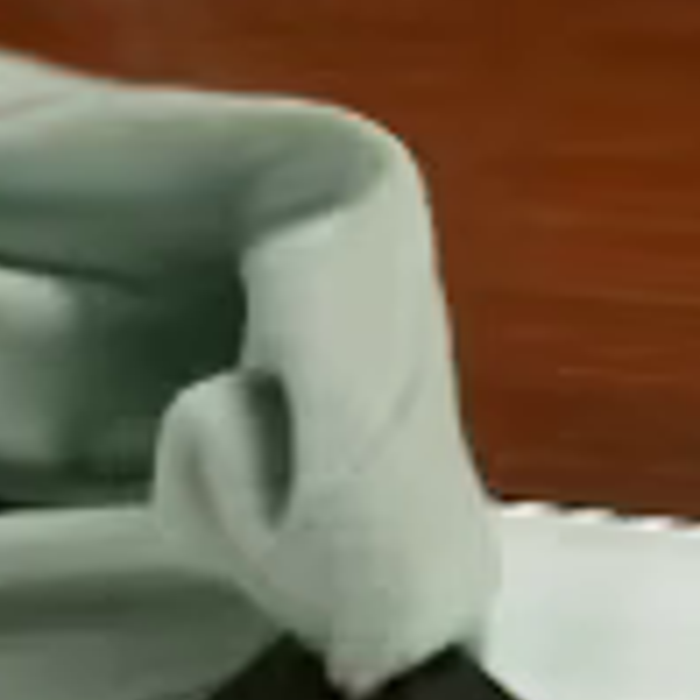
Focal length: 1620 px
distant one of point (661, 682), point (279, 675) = point (661, 682)
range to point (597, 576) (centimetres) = 74.1
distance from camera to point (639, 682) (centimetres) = 70.3
